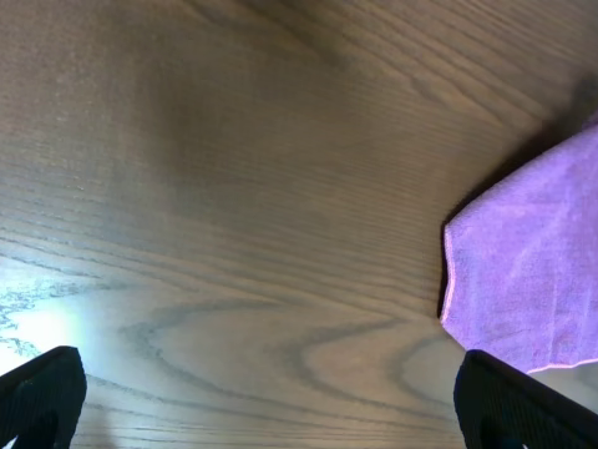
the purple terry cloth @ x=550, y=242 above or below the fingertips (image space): above
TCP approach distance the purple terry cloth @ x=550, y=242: 262 millimetres
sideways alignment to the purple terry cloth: 267 millimetres to the right
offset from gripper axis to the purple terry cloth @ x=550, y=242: 267 millimetres to the right; 108 millimetres down
